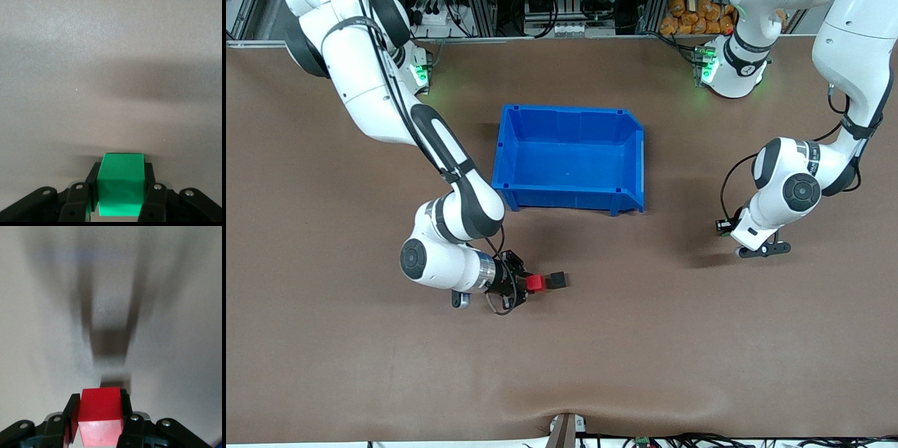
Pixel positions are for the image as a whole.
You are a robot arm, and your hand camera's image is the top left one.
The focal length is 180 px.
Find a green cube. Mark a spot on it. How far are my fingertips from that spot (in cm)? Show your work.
Where the fingertips would meet: pixel (122, 180), depth ≈ 16.4 cm
Green cube: pixel (120, 191), depth ≈ 12.9 cm
Forward = object depth − fingertip depth = 12.9 − 16.4 = -3.5 cm
Right of the fingertips ≈ 0.1 cm
Down from the fingertips ≈ -0.6 cm
Distance = √(forward² + right² + down²) = √((-3.5)² + 0.1² + (-0.6)²) = 3.6 cm
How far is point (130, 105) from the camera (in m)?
0.147
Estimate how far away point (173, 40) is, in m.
0.131
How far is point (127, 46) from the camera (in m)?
0.133
